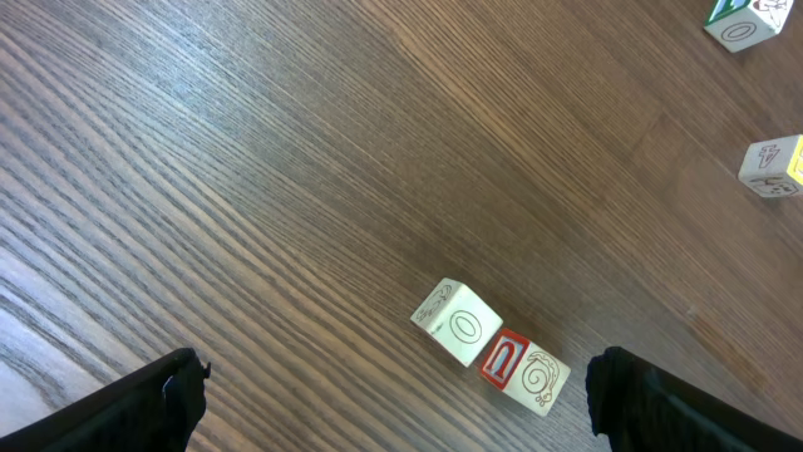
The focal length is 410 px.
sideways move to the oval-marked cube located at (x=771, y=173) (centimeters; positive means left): -24.5
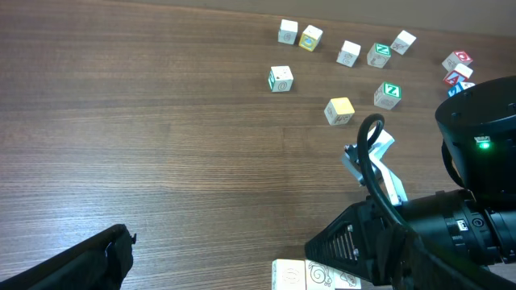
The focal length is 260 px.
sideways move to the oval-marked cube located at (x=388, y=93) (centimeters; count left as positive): -21.0
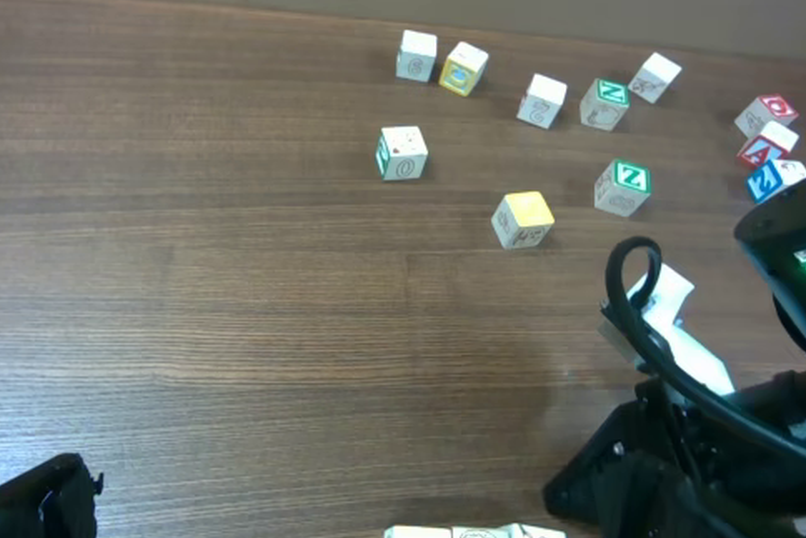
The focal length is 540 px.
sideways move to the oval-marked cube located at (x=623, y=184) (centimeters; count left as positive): -21.0
